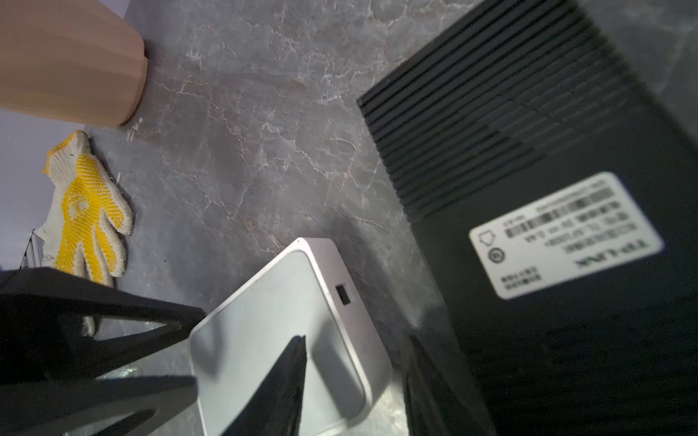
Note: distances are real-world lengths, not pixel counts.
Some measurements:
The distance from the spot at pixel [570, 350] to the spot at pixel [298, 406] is 82 mm.
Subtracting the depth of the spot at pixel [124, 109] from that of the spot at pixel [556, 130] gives -193 mm.
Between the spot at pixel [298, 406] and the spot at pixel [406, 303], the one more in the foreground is the spot at pixel [298, 406].
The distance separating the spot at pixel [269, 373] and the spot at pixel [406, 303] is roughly 59 mm.
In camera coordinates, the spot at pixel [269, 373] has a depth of 72 mm.
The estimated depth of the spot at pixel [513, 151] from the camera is 71 mm.
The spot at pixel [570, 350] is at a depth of 60 mm.
